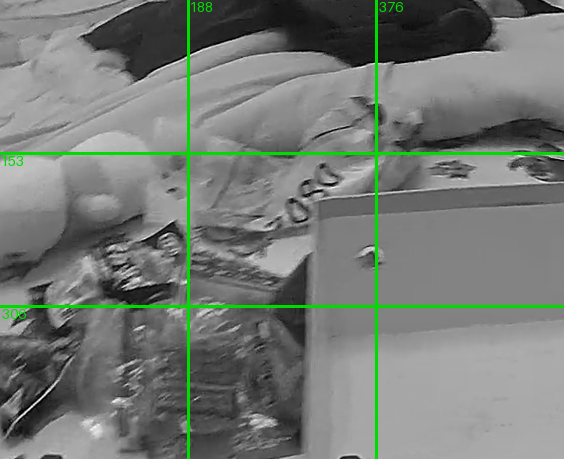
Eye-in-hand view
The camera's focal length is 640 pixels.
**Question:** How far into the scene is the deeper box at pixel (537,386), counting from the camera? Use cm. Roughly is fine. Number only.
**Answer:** 42

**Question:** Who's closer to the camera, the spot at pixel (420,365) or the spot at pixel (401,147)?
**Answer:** spot at pixel (420,365)

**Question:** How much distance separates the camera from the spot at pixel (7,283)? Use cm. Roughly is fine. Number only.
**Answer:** 63

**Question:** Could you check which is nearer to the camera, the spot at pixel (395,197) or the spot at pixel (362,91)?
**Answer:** spot at pixel (395,197)

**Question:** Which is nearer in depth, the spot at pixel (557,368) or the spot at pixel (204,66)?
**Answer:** spot at pixel (557,368)

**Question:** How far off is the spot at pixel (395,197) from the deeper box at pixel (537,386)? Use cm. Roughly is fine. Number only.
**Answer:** 17

